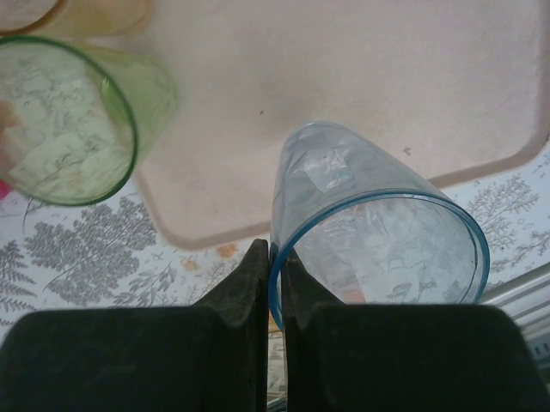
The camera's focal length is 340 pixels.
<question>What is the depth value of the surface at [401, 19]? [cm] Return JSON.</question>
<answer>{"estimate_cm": 27.4}</answer>
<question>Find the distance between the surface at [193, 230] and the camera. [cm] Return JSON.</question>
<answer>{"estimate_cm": 34.0}</answer>
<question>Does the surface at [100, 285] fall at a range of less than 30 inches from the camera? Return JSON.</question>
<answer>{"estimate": true}</answer>
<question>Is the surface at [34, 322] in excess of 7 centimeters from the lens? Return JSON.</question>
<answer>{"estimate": false}</answer>
